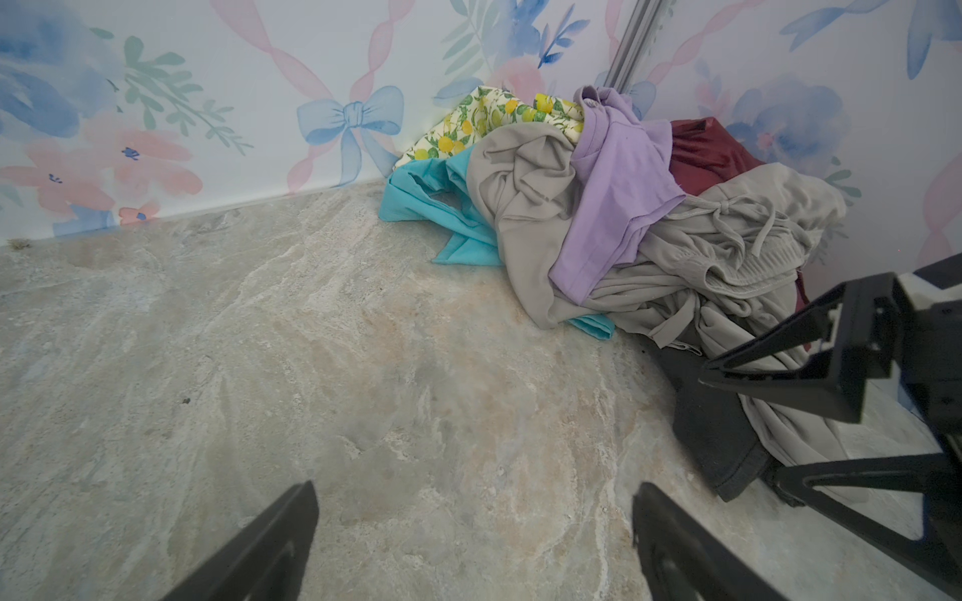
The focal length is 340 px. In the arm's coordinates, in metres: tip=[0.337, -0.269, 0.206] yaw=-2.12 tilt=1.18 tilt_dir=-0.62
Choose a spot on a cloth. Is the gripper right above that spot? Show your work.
Cloth: at (623, 153)
Going straight down, the gripper lands at: (426, 573)
Offset right in the picture ~ 0.198 m
Offset up in the picture ~ 0.368 m
Picture right, in the arm's axes = (cos(yaw), sin(yaw)) = (cos(-2.12), sin(-2.12)) = (-0.522, -0.853)
Picture up, in the arm's axes = (-sin(yaw), cos(yaw)) = (0.853, -0.522)
Move = offset right * picture right + offset up * picture up = 0.198 * (-0.522, -0.853) + 0.368 * (0.853, -0.522) = (0.211, -0.361) m
Target = tip + move = (0.337, -0.269) + (0.211, -0.361) = (0.548, -0.630) m
Length of the move = sqrt(0.211**2 + (-0.361)**2) = 0.418 m
Lined up (within 0.02 m)? 0.418 >= 0.02, so no
